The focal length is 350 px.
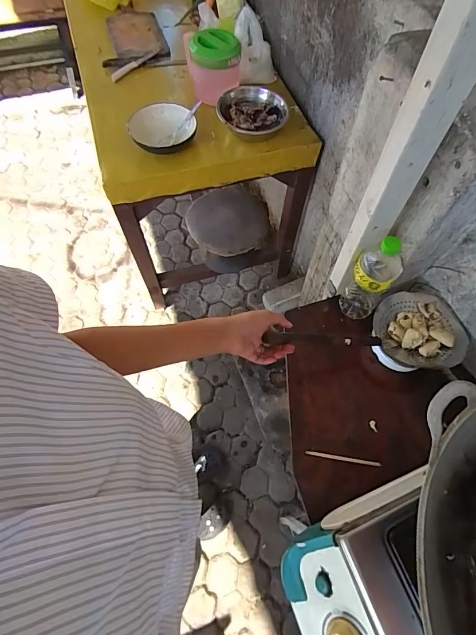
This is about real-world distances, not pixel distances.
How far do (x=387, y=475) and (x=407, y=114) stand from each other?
0.584 metres

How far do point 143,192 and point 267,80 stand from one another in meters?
0.544

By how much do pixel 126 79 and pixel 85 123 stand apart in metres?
1.158

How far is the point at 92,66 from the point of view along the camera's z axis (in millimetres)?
1117

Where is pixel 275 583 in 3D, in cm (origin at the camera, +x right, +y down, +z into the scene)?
(12.2, 83.2, 116.9)

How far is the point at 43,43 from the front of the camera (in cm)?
196.4

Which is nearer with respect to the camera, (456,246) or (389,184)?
(389,184)

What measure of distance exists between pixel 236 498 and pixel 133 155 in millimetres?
1145

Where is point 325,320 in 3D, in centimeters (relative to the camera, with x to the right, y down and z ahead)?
(19.8, 0.5, 78.3)

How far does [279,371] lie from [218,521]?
547mm

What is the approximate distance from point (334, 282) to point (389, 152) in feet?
1.170

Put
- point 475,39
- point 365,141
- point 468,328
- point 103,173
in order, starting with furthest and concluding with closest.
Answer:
point 103,173, point 468,328, point 365,141, point 475,39

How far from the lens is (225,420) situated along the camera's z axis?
1372mm

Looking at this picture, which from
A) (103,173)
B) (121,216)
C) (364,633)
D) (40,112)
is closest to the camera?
(364,633)

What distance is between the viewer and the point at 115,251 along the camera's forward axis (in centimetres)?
167.7

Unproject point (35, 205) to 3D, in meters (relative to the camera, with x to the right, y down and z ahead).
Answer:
(-1.028, -0.577, 1.797)

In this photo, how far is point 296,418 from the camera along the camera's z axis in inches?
26.93

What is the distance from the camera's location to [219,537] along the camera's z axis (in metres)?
1.230

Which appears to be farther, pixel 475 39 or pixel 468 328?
pixel 468 328

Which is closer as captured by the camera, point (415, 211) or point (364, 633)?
point (364, 633)

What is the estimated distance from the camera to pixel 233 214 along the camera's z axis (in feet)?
3.772

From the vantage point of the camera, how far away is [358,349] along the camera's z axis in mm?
751

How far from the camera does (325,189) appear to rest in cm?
105.3
